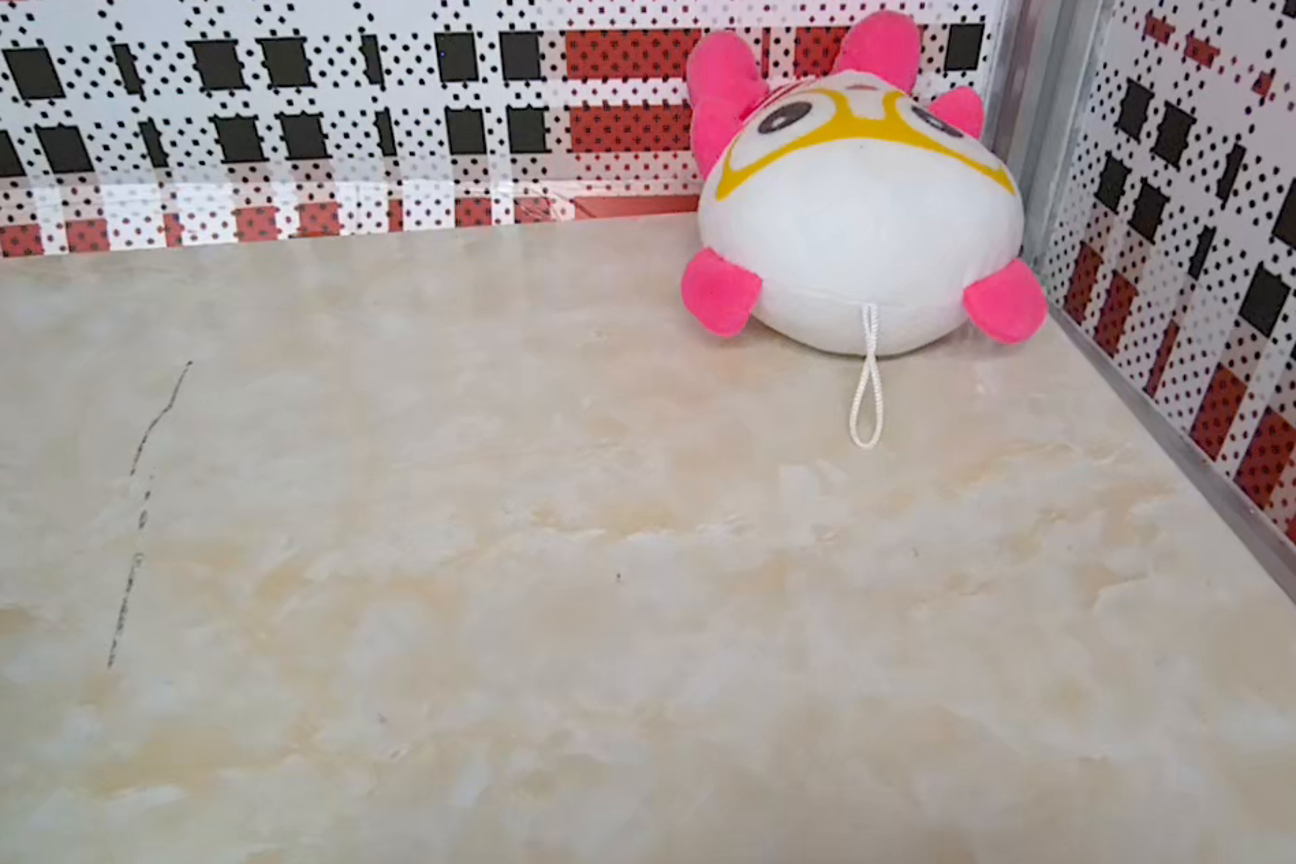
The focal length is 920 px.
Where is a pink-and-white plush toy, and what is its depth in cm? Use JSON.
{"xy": [861, 210], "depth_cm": 32.6}
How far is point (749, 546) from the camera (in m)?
0.301
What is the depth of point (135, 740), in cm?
24.1
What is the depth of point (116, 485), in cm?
31.9
